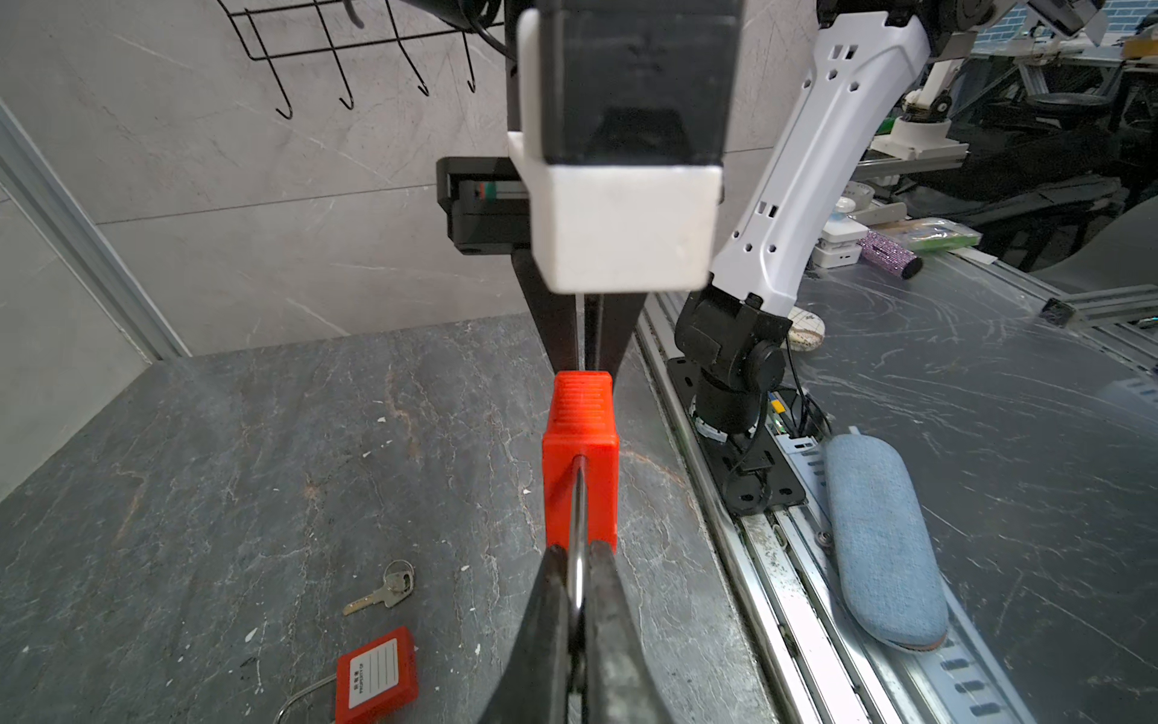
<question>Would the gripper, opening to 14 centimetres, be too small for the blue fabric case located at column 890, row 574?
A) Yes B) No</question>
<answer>B</answer>
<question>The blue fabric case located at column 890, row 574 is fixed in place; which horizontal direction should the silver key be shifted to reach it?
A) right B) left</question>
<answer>A</answer>
